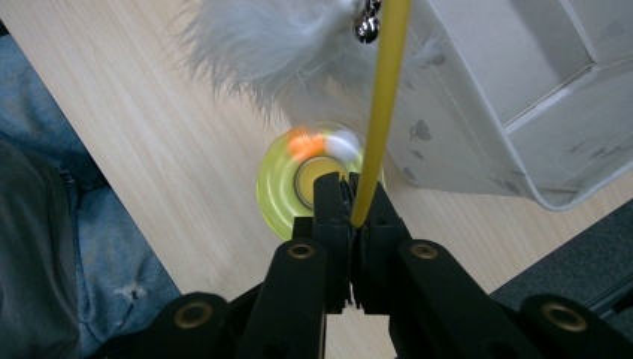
<question>What's the range from the camera to the point at x=85, y=190?
A: 119.8 centimetres
B: 73.7 centimetres
C: 45.4 centimetres
D: 194.7 centimetres</question>
<answer>C</answer>
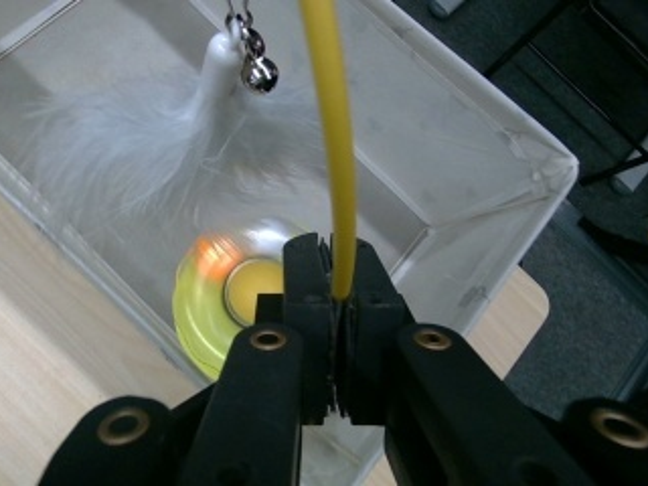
<question>What's the range from the camera to the point at x=572, y=284?
A: 44.0 centimetres
B: 211.6 centimetres
C: 125.4 centimetres
D: 74.3 centimetres</question>
<answer>C</answer>
